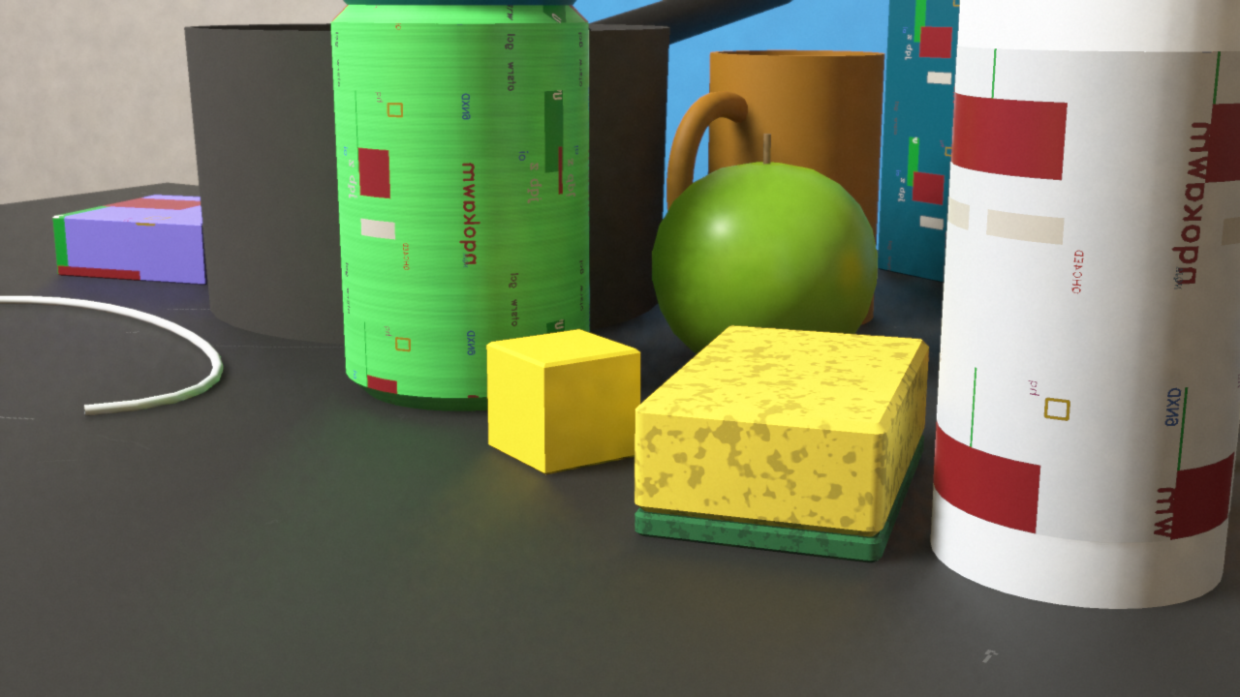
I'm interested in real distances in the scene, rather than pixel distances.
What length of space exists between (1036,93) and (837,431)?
86 millimetres

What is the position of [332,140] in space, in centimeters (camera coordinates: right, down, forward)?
(-10.4, -7.5, 52.3)

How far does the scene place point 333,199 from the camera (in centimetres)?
52.9

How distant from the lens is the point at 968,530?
0.32m

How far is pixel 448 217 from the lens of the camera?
17.10 inches

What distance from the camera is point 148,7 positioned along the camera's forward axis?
133.83 inches

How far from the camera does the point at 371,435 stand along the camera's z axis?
1.409 ft

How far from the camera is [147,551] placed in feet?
1.11

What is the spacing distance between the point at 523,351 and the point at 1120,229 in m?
0.17

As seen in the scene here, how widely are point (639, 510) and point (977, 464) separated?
8.2cm

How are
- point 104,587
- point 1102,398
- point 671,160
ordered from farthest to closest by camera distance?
point 671,160 → point 104,587 → point 1102,398

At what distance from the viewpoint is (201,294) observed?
633 millimetres

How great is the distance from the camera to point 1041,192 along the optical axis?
294mm

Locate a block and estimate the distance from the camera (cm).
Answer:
[563,400], 39.1 cm

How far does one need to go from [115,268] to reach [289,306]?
0.16 m

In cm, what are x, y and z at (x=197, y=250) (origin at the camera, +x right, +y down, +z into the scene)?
(-19.0, -4.4, 65.1)

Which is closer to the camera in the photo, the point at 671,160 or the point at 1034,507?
the point at 1034,507

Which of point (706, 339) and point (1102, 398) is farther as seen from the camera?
point (706, 339)
